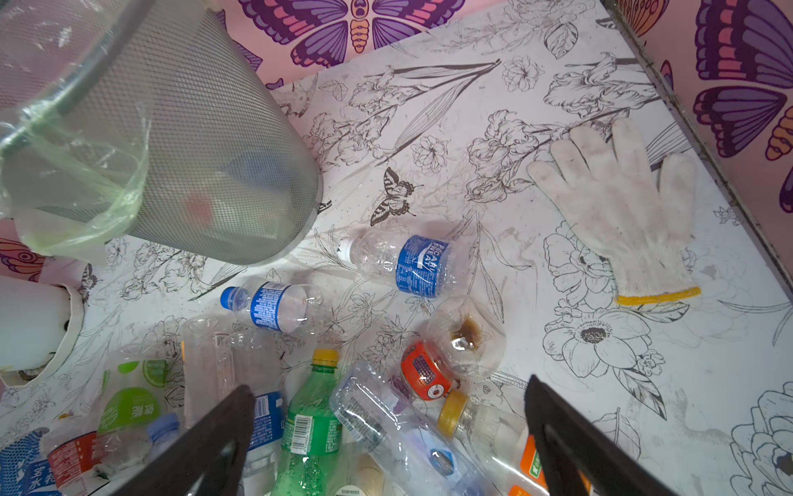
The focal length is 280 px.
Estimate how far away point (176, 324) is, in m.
0.44
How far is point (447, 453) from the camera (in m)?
0.28
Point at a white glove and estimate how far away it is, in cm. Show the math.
Location: (632, 221)
Edge pixels: (586, 245), (695, 170)
Size in pixels = sqrt((695 - 586)^2 + (245 - 170)^2) = 132 px
Physical size ≈ 14.4 cm
Depth = focal length * physical size / size in pixels = 280 * 14.4 / 132 = 30.5 cm
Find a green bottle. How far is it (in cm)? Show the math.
Location: (312, 431)
Edge pixels: (287, 419), (341, 430)
Size in pixels = sqrt((341 - 287)^2 + (430 - 419)^2) = 55 px
Physical size ≈ 5.8 cm
Depth = focal length * physical size / size in pixels = 280 * 5.8 / 55 = 29.5 cm
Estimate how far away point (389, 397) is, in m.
0.29
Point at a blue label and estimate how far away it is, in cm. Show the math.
Location: (422, 250)
Edge pixels: (398, 260), (439, 270)
Size in pixels = sqrt((439 - 398)^2 + (270 - 260)^2) = 42 px
Physical size ≈ 4.6 cm
Depth = focal length * physical size / size in pixels = 280 * 4.6 / 42 = 30.7 cm
